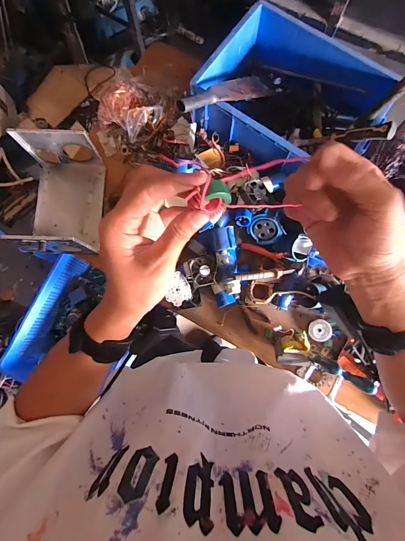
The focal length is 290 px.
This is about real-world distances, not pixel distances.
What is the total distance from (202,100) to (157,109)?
23.6 centimetres

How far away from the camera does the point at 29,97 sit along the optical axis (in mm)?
1367

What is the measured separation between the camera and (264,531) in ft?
0.693

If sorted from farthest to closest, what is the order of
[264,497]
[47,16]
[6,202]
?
[47,16] > [6,202] > [264,497]

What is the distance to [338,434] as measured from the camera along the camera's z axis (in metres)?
0.352

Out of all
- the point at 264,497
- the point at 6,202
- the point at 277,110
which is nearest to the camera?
the point at 264,497

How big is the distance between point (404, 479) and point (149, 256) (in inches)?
12.86

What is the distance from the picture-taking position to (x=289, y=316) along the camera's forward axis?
34.08 inches

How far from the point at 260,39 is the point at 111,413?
109.1cm

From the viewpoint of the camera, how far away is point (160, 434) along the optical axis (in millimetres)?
297

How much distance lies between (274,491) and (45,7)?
7.906 ft

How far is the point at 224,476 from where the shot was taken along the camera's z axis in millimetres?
261

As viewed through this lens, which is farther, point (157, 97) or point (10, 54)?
point (10, 54)

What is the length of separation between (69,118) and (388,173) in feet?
4.331

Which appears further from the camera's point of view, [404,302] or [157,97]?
[157,97]

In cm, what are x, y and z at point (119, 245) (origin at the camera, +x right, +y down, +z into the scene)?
(-6.4, -1.9, 21.7)

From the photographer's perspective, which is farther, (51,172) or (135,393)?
(51,172)

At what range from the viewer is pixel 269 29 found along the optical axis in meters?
0.868

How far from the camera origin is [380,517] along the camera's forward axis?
0.823ft

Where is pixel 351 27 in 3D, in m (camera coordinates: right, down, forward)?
(0.419, -0.684, 0.803)

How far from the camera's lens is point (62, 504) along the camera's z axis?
0.805 feet

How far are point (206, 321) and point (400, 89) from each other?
771 millimetres

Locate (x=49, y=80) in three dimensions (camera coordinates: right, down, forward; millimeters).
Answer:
(-712, -879, 1325)
